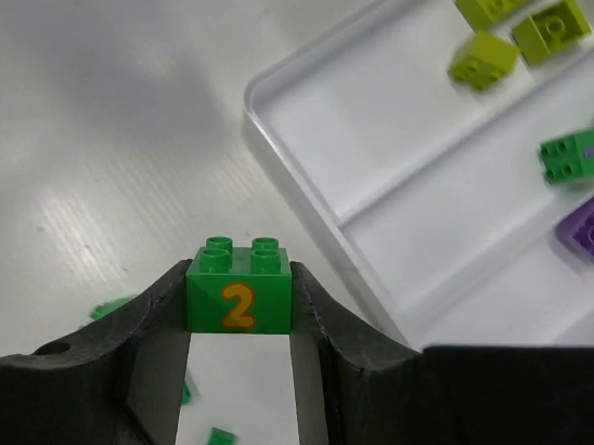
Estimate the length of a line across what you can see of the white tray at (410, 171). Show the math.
Physical size ~ 20.5 cm
Edge pixels: (257, 153), (536, 153)
Apparent size = 536 - 257 = 279 px
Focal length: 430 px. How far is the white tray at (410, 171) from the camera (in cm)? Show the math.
Depth = focal length * physical size / apparent size = 430 * 20.5 / 279 = 31.6 cm
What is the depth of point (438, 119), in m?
0.309
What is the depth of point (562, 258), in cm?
30.5
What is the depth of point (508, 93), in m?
0.313
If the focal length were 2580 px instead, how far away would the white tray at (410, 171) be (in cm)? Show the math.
Depth = focal length * physical size / apparent size = 2580 * 20.5 / 279 = 189.6 cm
